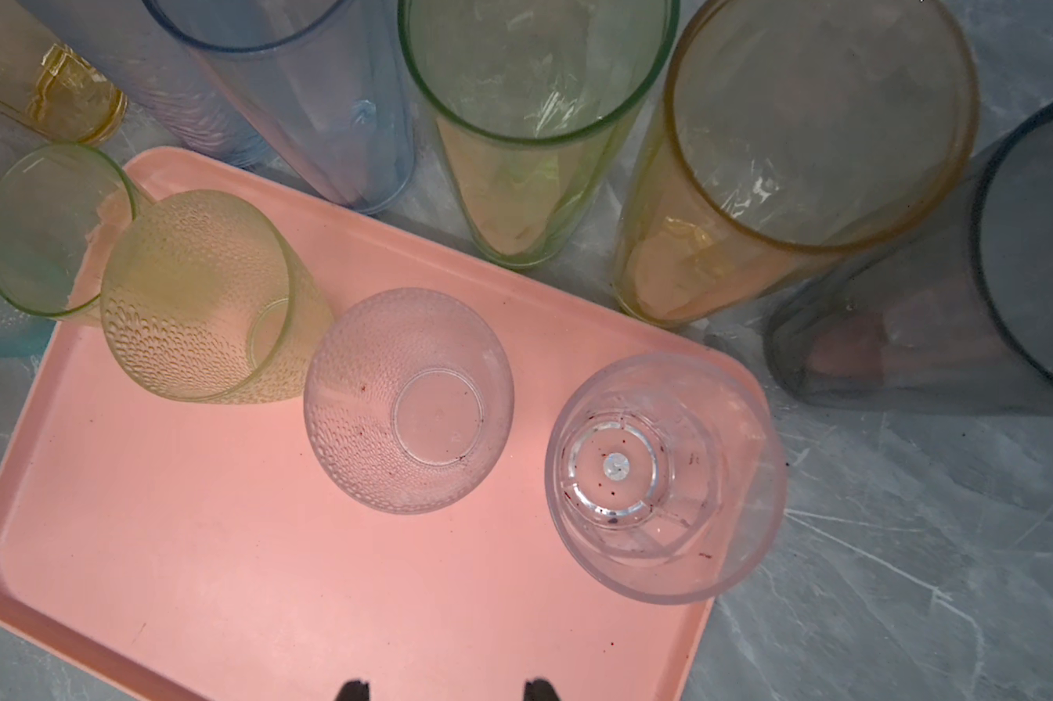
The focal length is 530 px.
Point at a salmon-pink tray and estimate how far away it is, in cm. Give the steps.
Position in the image: (172, 548)
Edges: (30, 394), (693, 650)
Apparent size = sqrt((693 - 30)^2 + (650 - 394)^2) = 711 px
Physical size ≈ 38.6 cm
Distance from the camera = focal length * physical size / apparent size = 530 * 38.6 / 711 = 28.8 cm
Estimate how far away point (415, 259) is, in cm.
29.5
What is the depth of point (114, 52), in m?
0.212
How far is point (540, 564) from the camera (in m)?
0.278
